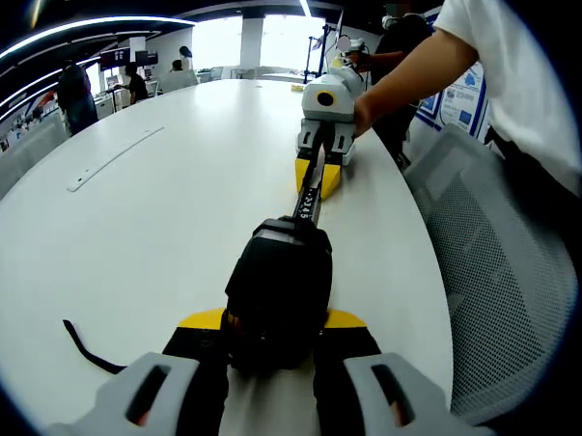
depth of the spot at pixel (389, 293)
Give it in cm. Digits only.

16.7

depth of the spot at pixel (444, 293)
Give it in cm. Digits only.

16.8

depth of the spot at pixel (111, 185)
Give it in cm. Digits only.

22.5

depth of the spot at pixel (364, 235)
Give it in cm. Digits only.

22.0

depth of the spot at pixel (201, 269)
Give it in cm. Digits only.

16.1

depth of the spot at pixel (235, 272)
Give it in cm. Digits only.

8.0

